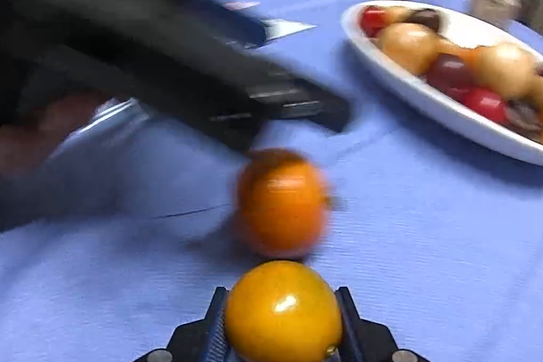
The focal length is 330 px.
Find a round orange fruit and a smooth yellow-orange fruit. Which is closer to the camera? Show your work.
Round orange fruit: pixel (284, 208), depth ≈ 12.0 cm
Smooth yellow-orange fruit: pixel (281, 313), depth ≈ 9.4 cm
Comparison: 9.4 < 12.0
Closer to the camera: smooth yellow-orange fruit
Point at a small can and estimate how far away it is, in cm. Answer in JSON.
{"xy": [494, 3], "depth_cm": 26.8}
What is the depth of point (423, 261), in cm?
14.6
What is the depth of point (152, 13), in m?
0.063
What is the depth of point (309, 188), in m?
0.122
